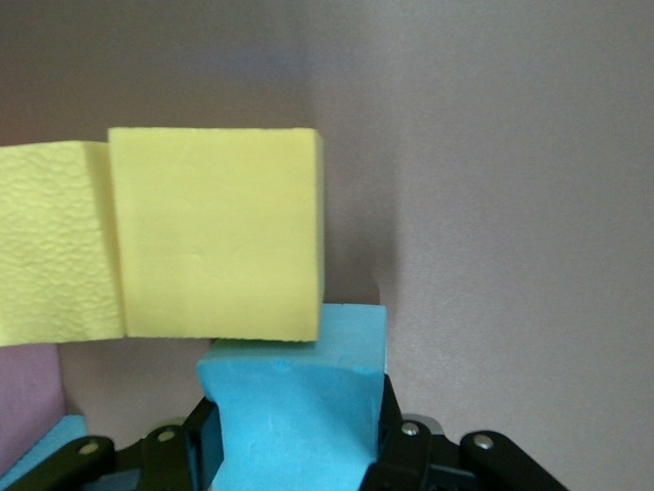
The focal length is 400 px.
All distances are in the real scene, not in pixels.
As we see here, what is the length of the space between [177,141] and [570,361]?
19.2 centimetres

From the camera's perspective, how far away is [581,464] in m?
0.194

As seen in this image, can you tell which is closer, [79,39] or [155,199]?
[155,199]

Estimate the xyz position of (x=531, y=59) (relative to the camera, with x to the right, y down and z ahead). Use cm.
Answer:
(8.3, -7.7, 16.0)

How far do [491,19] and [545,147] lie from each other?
57 millimetres

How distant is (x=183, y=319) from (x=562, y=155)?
0.534 ft

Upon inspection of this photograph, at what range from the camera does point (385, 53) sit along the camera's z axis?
0.161 m

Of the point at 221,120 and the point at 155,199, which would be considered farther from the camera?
the point at 221,120

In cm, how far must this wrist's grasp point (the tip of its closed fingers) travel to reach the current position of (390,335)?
4.8

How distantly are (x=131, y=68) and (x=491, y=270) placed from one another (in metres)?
0.178

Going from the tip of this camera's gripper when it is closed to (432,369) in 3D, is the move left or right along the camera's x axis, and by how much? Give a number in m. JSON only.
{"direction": "right", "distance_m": 0.060}

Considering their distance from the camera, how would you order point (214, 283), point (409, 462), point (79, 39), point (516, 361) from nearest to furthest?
point (409, 462) → point (214, 283) → point (79, 39) → point (516, 361)

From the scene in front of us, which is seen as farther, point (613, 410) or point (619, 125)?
point (613, 410)

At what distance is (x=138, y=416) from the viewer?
19.3cm

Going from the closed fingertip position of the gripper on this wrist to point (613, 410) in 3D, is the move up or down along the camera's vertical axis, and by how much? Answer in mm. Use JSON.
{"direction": "down", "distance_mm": 19}

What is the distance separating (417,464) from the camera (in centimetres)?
9.5

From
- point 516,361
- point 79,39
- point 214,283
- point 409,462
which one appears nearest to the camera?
point 409,462

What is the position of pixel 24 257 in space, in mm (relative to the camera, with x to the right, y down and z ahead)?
(-88, 3, 113)

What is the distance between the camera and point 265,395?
121mm

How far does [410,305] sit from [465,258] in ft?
0.106

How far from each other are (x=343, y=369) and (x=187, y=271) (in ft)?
0.178

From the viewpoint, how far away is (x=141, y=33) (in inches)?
6.36

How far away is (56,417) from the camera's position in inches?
7.26

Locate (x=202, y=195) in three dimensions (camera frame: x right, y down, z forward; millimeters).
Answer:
(-36, -14, 111)

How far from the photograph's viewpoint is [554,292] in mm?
178

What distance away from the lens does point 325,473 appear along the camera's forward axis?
0.412 feet

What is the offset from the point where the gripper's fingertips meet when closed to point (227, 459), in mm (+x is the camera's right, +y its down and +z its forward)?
(-23, 10, -35)
